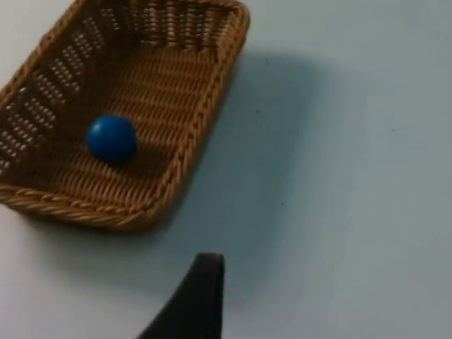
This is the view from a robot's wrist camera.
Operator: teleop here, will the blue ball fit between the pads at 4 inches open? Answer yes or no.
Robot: yes
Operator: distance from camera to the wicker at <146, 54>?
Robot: approximately 23.2 inches
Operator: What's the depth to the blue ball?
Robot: approximately 18.4 inches
